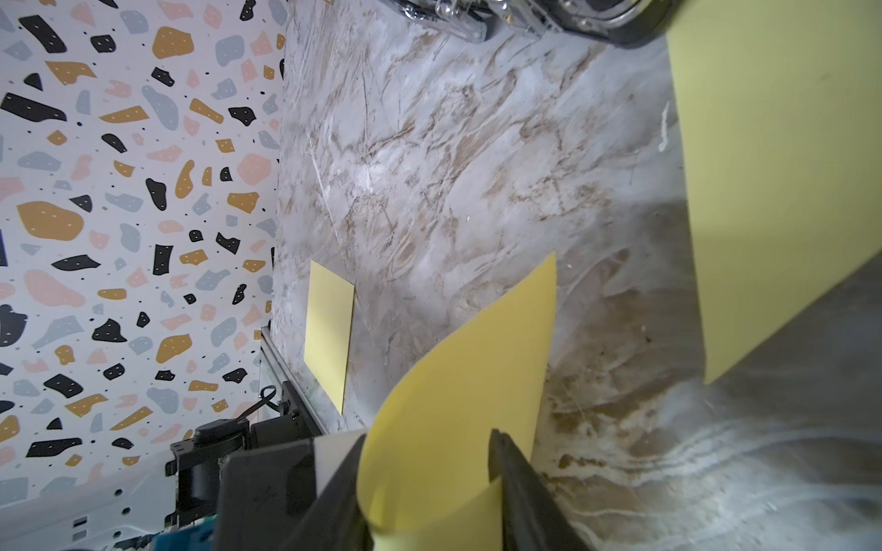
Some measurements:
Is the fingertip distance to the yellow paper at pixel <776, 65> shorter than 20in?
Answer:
Yes
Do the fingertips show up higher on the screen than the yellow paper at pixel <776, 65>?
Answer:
No
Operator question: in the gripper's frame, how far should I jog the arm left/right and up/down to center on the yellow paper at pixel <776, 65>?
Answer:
Right: 4.4in / up: 3.9in
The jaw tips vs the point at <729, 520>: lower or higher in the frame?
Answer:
Higher
